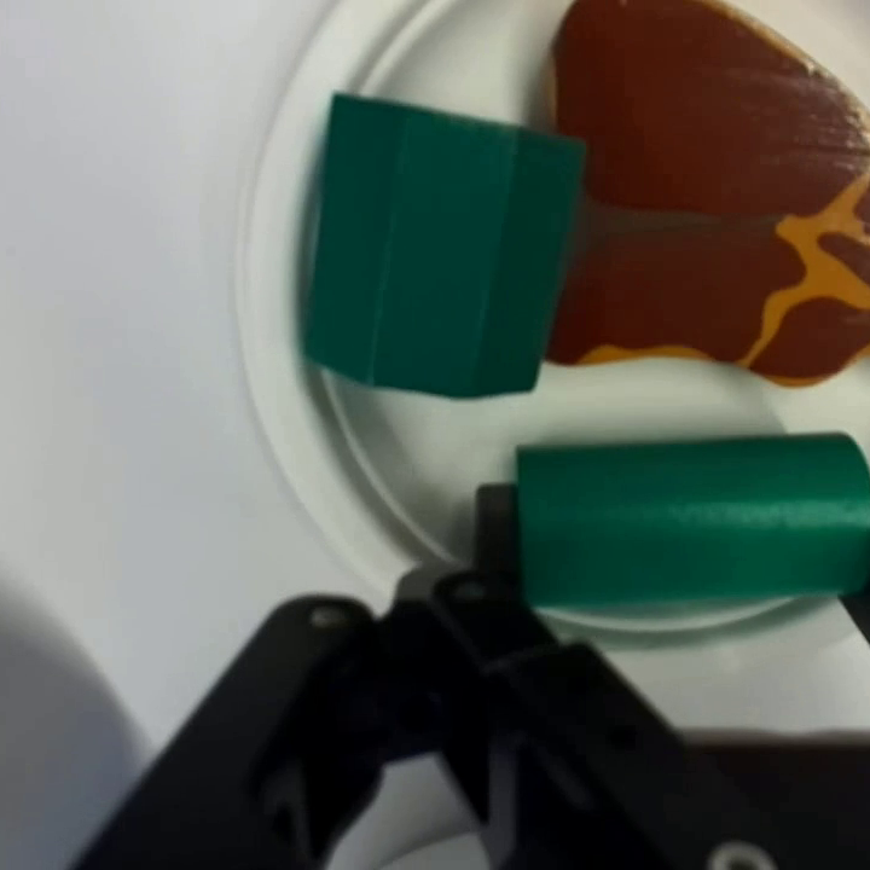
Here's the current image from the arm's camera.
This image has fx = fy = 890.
- the faceted green block at (446, 185) range from camera: 14cm.
- the faceted green block at (446, 185) aperture needed: 4cm.
